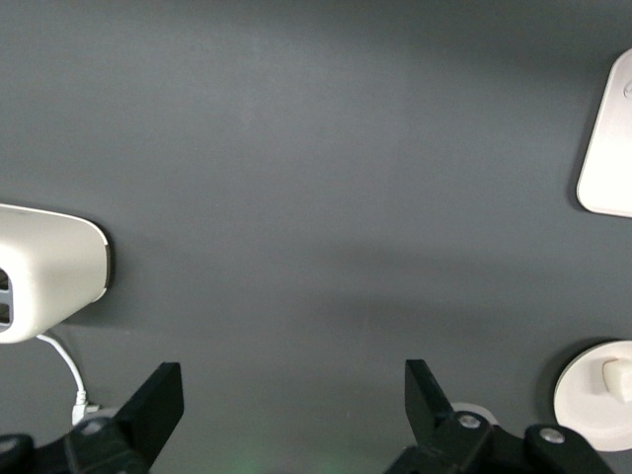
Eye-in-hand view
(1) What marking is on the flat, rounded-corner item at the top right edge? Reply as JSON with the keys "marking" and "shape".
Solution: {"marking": "small faint symbol", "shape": "circle"}
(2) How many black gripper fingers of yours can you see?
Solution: Two
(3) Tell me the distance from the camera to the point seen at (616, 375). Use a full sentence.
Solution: Measured from the camera, the point seen at (616, 375) is 603 mm away.
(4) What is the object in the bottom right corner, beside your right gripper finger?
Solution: A white round lid-like disc with a knob
